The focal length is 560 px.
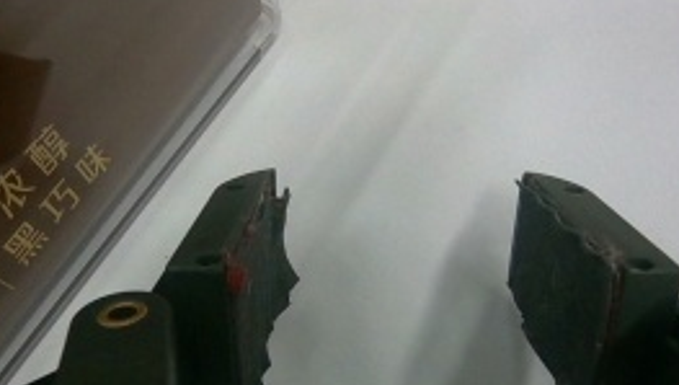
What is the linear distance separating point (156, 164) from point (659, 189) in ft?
0.356

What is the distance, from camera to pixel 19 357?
0.102 m

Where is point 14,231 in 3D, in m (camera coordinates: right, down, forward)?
(-0.053, 0.006, 0.091)

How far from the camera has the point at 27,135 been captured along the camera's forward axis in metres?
0.086

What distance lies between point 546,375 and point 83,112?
95 mm

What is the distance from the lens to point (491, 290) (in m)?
0.111

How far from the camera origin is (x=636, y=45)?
0.139m

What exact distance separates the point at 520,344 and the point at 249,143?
7.2cm

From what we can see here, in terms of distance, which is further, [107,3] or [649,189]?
[649,189]

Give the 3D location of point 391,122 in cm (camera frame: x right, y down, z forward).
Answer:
(1.2, -1.6, 13.1)

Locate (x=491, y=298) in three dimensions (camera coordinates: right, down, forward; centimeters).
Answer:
(3.0, 2.1, 11.0)

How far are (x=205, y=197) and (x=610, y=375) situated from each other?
0.283ft

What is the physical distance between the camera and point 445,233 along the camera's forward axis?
117mm

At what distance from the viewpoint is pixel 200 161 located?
5.02 inches

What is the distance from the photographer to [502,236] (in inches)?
4.59

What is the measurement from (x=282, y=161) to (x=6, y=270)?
0.191ft

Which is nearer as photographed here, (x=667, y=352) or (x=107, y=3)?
(x=667, y=352)

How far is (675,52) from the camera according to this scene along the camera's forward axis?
0.137 m

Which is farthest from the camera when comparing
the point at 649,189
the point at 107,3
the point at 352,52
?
the point at 352,52

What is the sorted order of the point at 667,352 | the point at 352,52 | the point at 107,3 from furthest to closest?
the point at 352,52 → the point at 107,3 → the point at 667,352

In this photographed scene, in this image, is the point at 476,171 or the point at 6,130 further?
the point at 476,171

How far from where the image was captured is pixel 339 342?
107 millimetres

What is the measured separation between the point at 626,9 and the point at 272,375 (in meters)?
0.126
